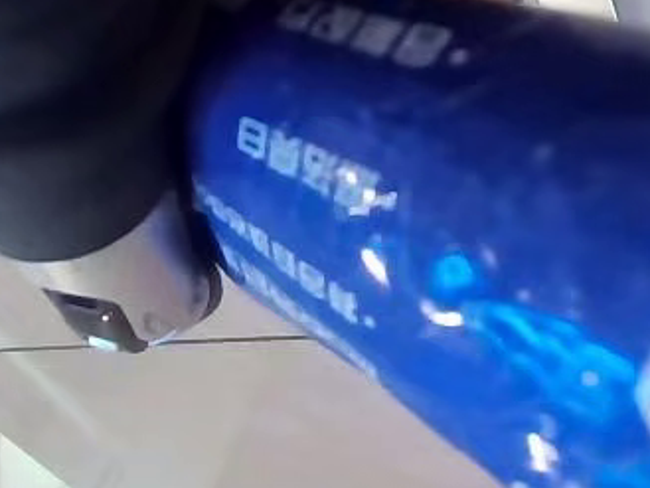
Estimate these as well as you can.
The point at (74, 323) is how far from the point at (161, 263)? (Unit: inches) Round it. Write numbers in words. One inch
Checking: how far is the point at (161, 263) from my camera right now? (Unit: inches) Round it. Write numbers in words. Three inches
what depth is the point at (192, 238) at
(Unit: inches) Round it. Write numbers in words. Three inches
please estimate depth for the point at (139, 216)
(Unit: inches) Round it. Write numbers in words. Three inches
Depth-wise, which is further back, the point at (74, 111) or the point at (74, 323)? The point at (74, 323)
